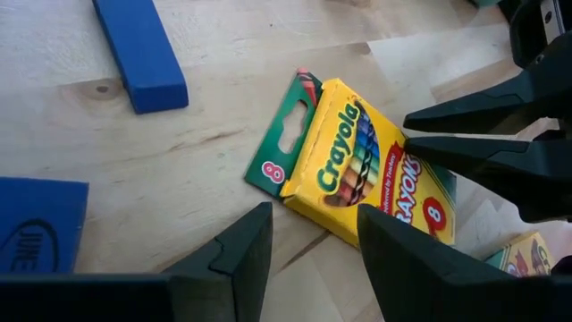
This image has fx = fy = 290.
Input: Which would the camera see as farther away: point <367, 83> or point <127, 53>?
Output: My answer is point <367, 83>.
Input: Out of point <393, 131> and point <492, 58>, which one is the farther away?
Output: Probably point <492, 58>.
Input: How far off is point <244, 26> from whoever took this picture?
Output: Approximately 14 cm.
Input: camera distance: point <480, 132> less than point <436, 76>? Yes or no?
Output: Yes
